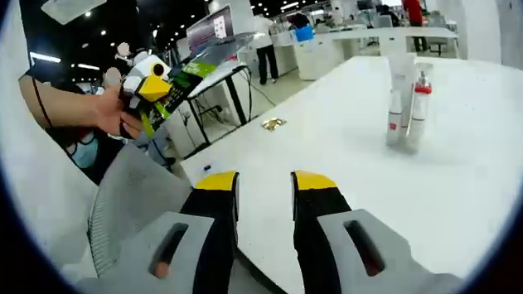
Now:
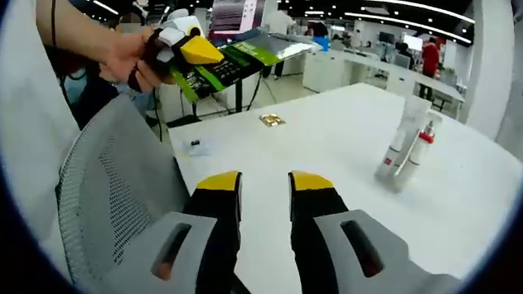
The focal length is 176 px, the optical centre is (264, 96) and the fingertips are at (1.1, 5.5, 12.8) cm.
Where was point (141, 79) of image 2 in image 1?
[129, 128]
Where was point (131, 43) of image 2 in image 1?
[109, 100]
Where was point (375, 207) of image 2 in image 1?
[394, 175]
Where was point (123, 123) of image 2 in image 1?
[135, 170]
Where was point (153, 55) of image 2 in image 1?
[127, 105]
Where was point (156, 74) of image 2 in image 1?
[138, 120]
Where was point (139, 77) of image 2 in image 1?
[127, 127]
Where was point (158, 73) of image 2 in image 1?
[138, 118]
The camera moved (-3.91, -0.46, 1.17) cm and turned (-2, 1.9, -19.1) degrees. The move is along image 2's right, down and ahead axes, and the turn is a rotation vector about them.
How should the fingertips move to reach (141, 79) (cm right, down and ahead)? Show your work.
In image 1: (129, 128)
Lens distortion: too large to triangulate
Depth ≈ 21.7 cm
Right of the camera ≈ -18.5 cm
Down from the camera ≈ -2.5 cm
From the fingertips = (right, down, depth) − fingertips = (-18.5, -2.5, 21.7) − (1.1, 5.5, 12.8) = (-19.6, -8.0, 8.9) cm
Between the fingers? no
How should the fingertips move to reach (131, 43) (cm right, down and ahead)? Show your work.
In image 1: (109, 100)
Lens distortion: too large to triangulate
Depth ≈ 20.3 cm
Right of the camera ≈ -20.4 cm
Down from the camera ≈ -8.1 cm
From the fingertips = (right, down, depth) − fingertips = (-20.4, -8.1, 20.3) − (1.1, 5.5, 12.8) = (-21.5, -13.6, 7.5) cm
Between the fingers? no
